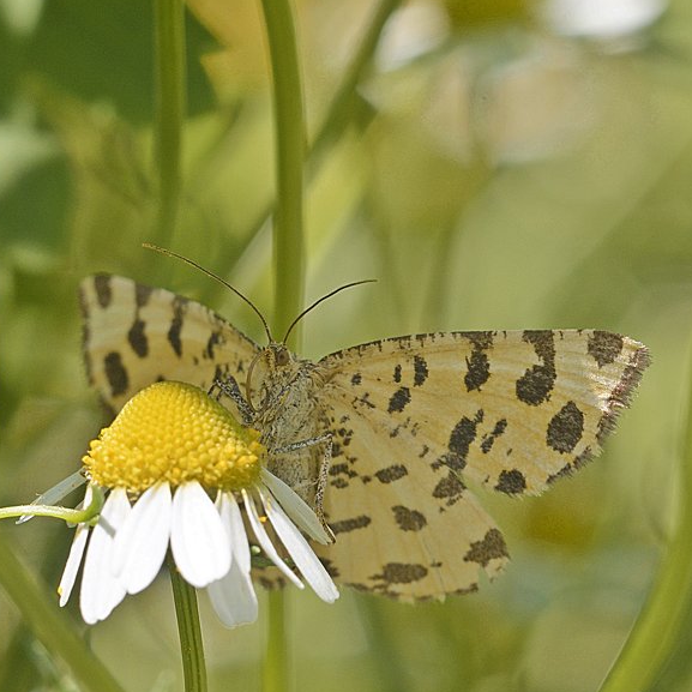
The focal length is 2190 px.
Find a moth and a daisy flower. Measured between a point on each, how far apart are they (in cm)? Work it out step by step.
Moth: at (383, 425), depth ≈ 9.6 cm
Daisy flower: at (186, 510), depth ≈ 8.6 cm
Offset across the image ≈ 0.8 cm
Depth offset = 9.6 − 8.6 = 1.0 cm
Total distance = √(offset across the image² + depth offset²) = √(0.8² + 1.0²) = 1.3 cm
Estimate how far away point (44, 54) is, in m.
0.111
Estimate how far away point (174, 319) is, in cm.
9.1
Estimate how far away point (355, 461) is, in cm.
9.7
